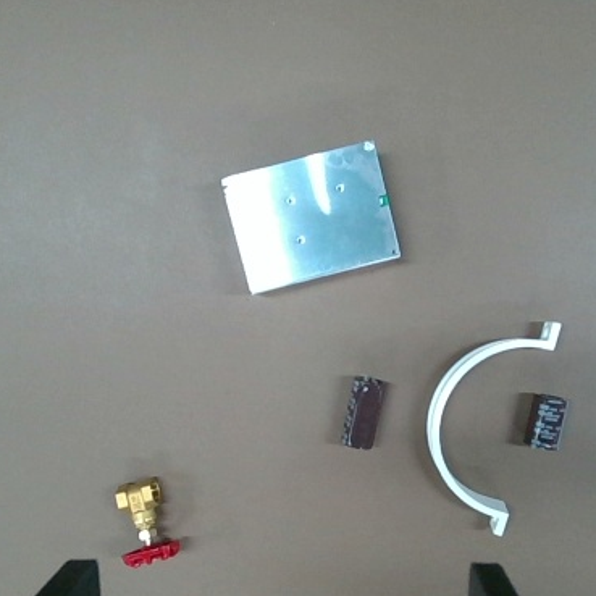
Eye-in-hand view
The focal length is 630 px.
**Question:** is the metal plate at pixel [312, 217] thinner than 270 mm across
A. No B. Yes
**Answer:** B

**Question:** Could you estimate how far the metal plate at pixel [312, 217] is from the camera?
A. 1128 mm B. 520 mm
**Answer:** B

